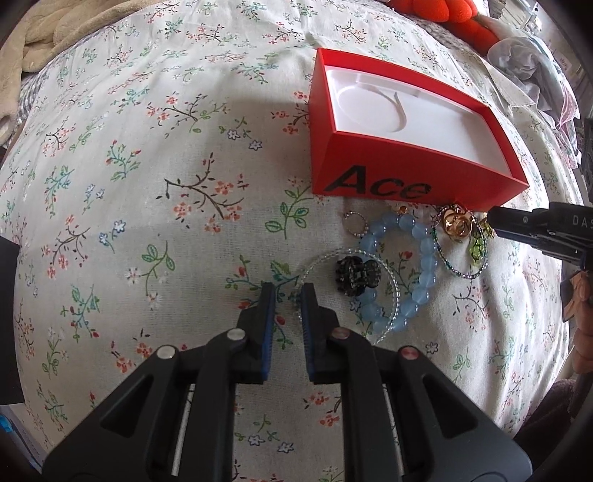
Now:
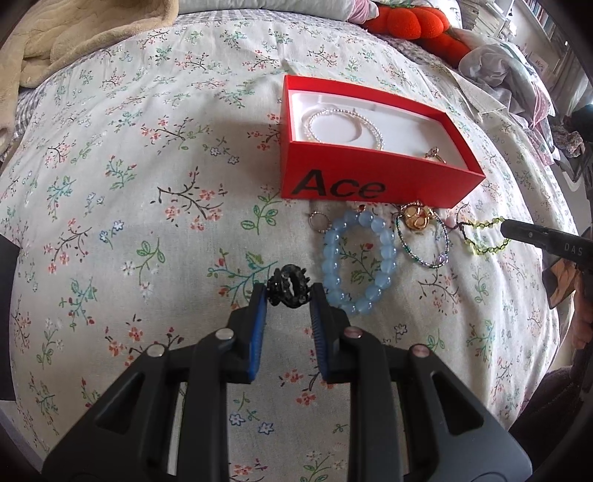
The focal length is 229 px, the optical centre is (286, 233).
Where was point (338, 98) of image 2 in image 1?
[378, 79]
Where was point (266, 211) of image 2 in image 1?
[295, 209]
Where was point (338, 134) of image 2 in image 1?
[381, 121]
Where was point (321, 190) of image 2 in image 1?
[360, 188]
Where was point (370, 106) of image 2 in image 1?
[412, 91]
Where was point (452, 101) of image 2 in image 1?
[483, 90]
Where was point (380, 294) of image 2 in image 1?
[417, 311]
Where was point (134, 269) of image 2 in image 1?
[140, 277]
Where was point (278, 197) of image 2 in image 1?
[309, 192]
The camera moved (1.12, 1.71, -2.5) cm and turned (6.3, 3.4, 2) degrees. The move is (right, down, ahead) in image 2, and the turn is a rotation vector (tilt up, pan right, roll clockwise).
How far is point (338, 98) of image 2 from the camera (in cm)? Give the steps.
Same point in image 1: (378, 79)
Lens distortion: too large to triangulate
Estimated depth ≈ 17.6 cm
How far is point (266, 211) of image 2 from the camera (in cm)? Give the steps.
Same point in image 1: (295, 209)
Lens distortion: small
Without the rotation = (295, 209) rotated by (-6.3, -3.4, -2) degrees = (281, 234)
Shift in y = 234 − 211 = 23 px
Pixels from centre = 234 − 233 = 1 px
Depth = (focal length × move down − pixels from centre × move ahead) ÷ shift = (229 × 1.71 − 1 × (-2.5)) ÷ 23 = (391.59 − (-2.5)) ÷ 23 = 394.09 ÷ 23 = 17.1 cm
